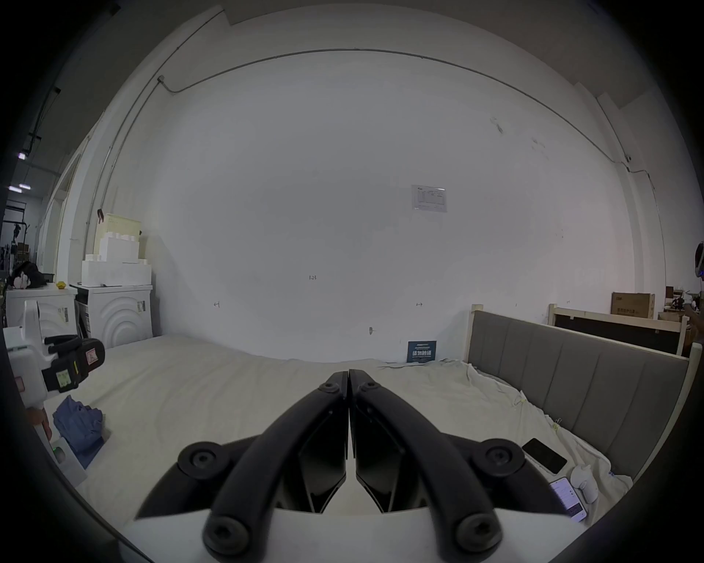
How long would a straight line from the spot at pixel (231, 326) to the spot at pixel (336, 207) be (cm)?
Around 96.4cm.

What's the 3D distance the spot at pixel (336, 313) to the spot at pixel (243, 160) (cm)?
Around 120.5cm.

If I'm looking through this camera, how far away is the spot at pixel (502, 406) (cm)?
Around 51.6cm.

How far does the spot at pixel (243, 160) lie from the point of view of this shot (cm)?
Around 114.8cm.

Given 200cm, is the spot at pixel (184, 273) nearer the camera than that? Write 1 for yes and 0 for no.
1

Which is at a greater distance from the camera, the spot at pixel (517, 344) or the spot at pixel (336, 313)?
The spot at pixel (336, 313).

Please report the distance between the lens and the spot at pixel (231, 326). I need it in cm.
Around 114.5cm.

